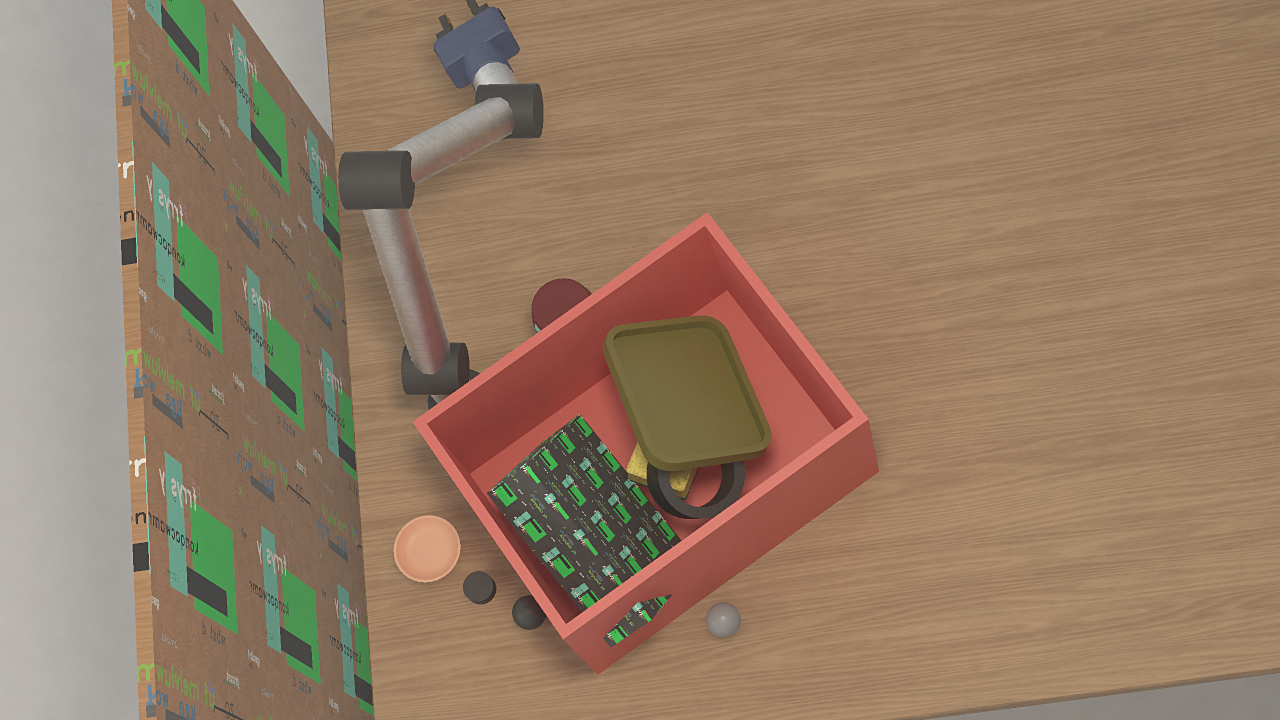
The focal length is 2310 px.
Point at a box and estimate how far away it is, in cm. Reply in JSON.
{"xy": [585, 520], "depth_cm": 251.2}
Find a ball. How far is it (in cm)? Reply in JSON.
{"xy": [723, 619], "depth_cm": 260.3}
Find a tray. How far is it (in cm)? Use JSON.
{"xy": [686, 392], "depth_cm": 256.2}
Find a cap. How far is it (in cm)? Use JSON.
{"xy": [479, 587], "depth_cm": 267.9}
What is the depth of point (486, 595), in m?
2.675
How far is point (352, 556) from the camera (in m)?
3.556
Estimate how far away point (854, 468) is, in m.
2.590
